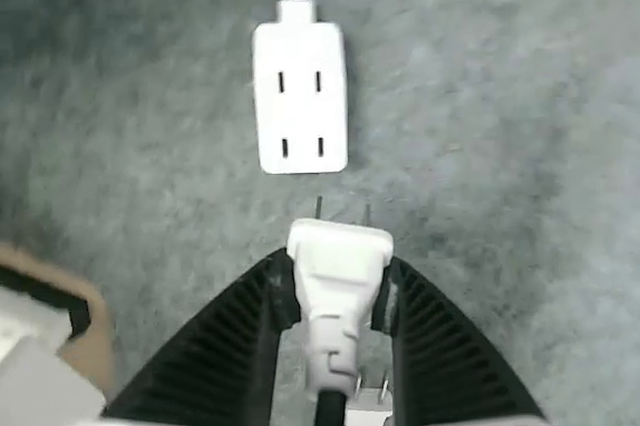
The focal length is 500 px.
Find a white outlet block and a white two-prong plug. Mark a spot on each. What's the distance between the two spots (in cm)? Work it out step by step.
White outlet block: pixel (298, 98), depth ≈ 17.4 cm
White two-prong plug: pixel (340, 255), depth ≈ 12.0 cm
Offset in the image plane ≈ 5.0 cm
Depth offset = 17.4 − 12.0 = 5.4 cm
Distance = √(offset in the image plane² + depth offset²) = √(5.0² + 5.4²) = 7.4 cm
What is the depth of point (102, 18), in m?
0.17
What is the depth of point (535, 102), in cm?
20.7
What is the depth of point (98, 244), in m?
0.20
